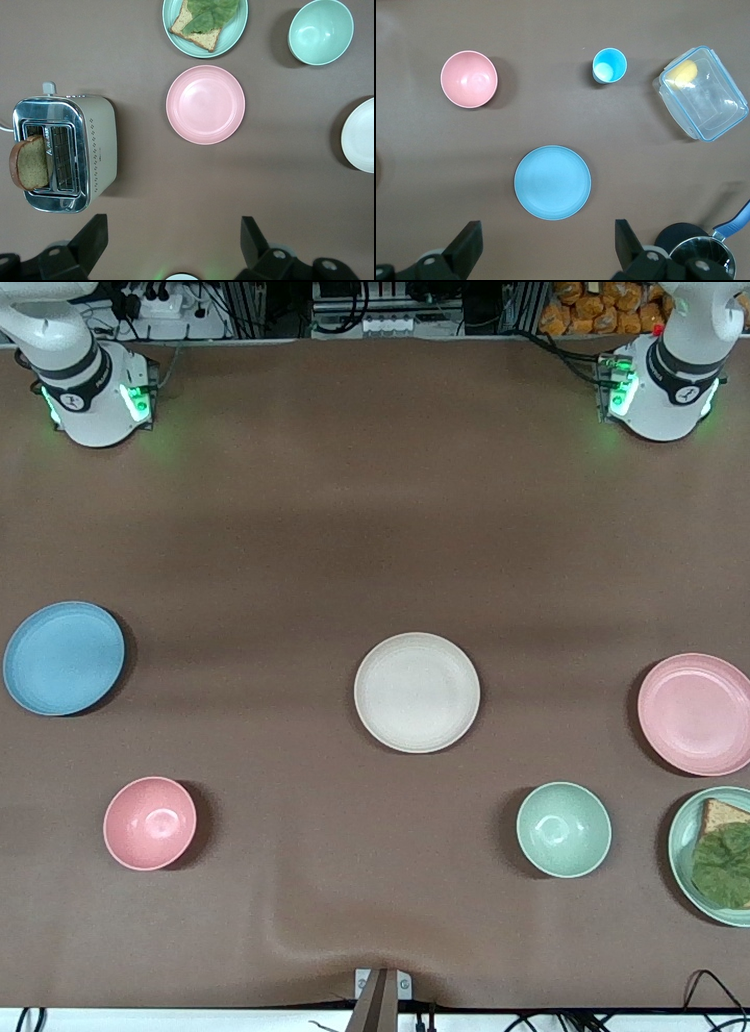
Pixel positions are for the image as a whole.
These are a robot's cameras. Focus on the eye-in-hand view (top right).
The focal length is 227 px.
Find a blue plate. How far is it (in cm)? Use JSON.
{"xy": [552, 183], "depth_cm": 60.8}
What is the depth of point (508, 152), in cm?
60.5
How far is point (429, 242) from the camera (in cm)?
62.2
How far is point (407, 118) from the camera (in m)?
0.597
